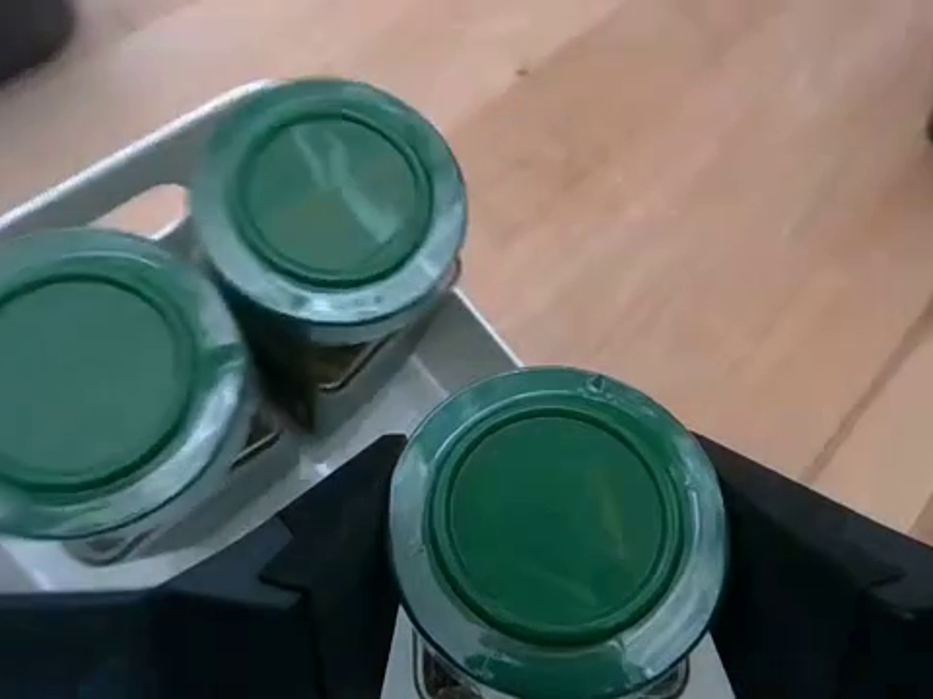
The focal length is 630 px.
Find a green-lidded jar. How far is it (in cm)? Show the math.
Pixel: (558, 515)
Endpoints: (389, 532), (725, 532)
Size in the image = 725 - 389 = 336 px
Actual size ≈ 4.2 cm
Distance from the camera = focal length * actual size / size in the image = 630 * 4.2 / 336 = 7.9 cm
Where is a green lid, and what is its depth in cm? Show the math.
Pixel: (74, 410)
Endpoints: (76, 230), (76, 536)
Size in the image = 536 - 230 = 306 px
Actual size ≈ 4.3 cm
Distance from the camera = focal length * actual size / size in the image = 630 * 4.3 / 306 = 8.9 cm
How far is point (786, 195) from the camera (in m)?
0.271
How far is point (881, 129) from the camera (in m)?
0.296
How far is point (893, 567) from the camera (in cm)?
6.1
